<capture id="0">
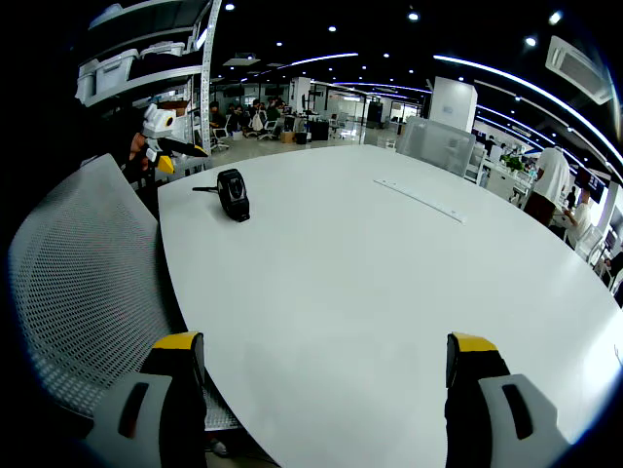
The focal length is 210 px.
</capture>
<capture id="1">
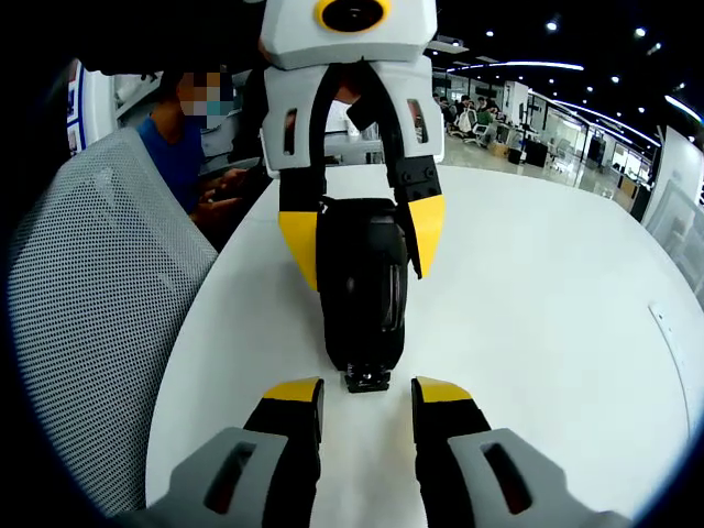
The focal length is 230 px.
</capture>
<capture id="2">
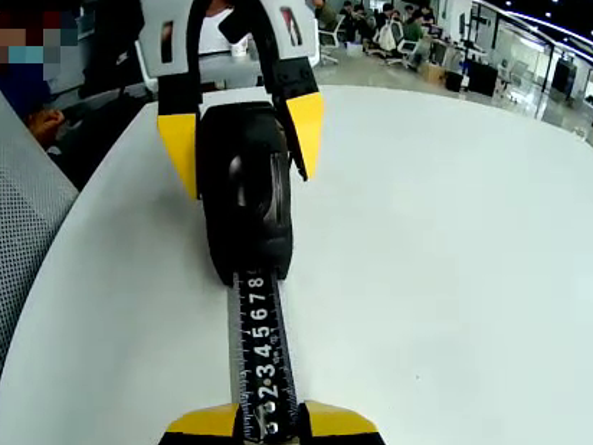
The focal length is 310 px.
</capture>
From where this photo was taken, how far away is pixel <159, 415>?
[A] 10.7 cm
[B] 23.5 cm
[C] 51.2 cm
A
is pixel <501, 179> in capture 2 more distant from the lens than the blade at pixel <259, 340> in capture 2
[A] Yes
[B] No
A
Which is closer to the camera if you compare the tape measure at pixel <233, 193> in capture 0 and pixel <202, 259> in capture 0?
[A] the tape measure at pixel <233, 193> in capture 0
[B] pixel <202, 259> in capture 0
B
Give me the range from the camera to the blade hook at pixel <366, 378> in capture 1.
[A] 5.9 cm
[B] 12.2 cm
B
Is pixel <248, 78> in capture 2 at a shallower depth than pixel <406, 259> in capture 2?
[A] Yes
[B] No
B
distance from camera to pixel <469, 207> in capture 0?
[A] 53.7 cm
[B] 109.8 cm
A
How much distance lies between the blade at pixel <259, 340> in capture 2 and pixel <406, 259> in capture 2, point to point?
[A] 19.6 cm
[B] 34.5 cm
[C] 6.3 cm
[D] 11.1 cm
D
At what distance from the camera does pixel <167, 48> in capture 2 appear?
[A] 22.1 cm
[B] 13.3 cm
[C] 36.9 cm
B
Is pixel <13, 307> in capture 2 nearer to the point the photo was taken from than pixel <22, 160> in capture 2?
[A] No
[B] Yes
B
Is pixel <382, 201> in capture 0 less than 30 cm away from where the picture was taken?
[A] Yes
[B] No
B
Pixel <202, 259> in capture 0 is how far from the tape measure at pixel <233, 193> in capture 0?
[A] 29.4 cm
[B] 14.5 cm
B
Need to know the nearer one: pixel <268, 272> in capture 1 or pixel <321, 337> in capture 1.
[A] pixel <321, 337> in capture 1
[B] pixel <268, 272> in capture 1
A
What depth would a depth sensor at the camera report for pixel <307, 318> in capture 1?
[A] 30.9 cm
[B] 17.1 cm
B
